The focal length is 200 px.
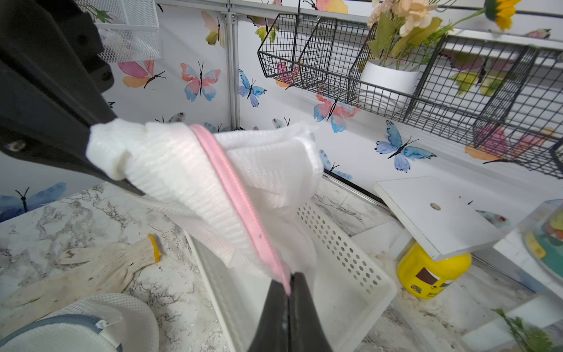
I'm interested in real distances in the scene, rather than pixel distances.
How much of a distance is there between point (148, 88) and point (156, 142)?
650 mm

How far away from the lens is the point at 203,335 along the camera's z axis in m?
0.305

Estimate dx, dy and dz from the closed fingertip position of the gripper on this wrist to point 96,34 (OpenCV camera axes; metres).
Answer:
(-0.112, -0.128, 0.022)

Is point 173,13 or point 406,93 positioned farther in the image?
point 173,13

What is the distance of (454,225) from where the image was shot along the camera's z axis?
1.041 ft

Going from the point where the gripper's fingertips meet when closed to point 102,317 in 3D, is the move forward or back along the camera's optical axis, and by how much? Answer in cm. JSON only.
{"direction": "forward", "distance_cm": 12.9}

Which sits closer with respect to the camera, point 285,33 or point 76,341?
point 76,341

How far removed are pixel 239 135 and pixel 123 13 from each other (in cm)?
55.3

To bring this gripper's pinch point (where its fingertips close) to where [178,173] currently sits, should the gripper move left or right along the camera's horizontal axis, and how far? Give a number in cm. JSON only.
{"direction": "left", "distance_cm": 3.8}

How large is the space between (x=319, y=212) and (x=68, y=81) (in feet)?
1.287

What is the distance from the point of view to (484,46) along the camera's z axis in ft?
1.073

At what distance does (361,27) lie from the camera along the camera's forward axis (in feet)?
1.401

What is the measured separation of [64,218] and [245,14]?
68.8 centimetres

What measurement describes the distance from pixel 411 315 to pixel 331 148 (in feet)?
1.439

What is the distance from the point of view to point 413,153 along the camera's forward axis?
503 mm

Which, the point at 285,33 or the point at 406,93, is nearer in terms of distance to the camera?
the point at 406,93

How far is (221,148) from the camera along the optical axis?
7.4 cm

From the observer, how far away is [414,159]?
0.508 m

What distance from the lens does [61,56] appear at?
77 millimetres

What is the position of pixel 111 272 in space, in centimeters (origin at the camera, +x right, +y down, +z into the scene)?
(-30.5, 16.1, 34.9)

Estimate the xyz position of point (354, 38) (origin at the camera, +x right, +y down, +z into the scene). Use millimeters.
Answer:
(164, -290, 450)

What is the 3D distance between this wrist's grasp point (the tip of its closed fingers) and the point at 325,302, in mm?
317

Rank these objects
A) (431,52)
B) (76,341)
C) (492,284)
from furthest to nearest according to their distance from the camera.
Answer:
1. (492,284)
2. (431,52)
3. (76,341)

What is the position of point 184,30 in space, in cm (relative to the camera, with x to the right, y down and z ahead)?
(-29.0, -39.5, 57.7)

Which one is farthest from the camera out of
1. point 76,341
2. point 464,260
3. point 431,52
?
point 431,52

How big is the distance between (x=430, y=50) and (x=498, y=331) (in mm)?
415

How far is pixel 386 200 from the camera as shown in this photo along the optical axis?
35.9 centimetres
